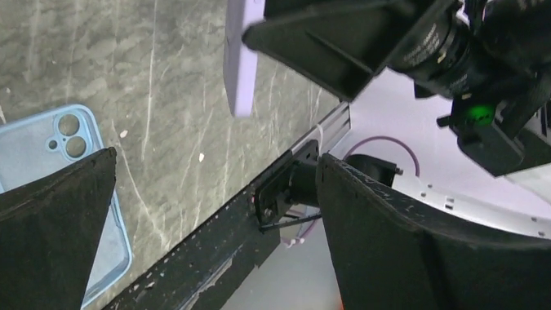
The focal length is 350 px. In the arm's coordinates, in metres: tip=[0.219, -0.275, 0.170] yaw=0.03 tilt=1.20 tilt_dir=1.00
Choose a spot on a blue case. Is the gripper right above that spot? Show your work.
Blue case: pixel (27, 148)
Where the gripper would land: (33, 138)
Error right in the image: about -0.004 m
Error up in the image: about -0.007 m
Image right, in the arm's axes = (cos(yaw), sin(yaw)) = (cos(0.03), sin(0.03)) = (1.000, 0.030)
Image up, in the arm's axes = (-sin(yaw), cos(yaw)) = (-0.030, 1.000)
Move = error right * image right + error up * image up = -0.004 * (1.000, 0.030) + (-0.007) * (-0.030, 1.000) = (-0.004, -0.007) m
Goal = tip + move = (0.219, -0.275) + (-0.004, -0.007) = (0.215, -0.282) m
Length of the move = sqrt((-0.004)^2 + (-0.007)^2) = 0.008 m
Lined up (within 0.02 m)? 0.008 < 0.02, so yes
